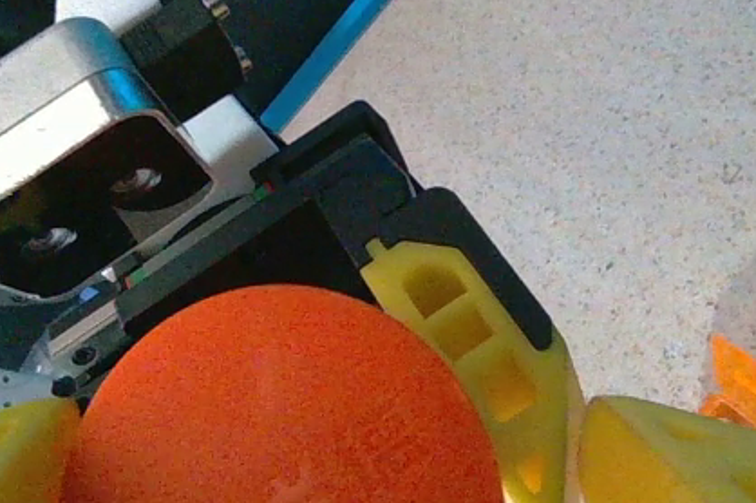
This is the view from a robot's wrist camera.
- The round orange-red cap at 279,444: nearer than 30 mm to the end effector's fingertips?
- yes
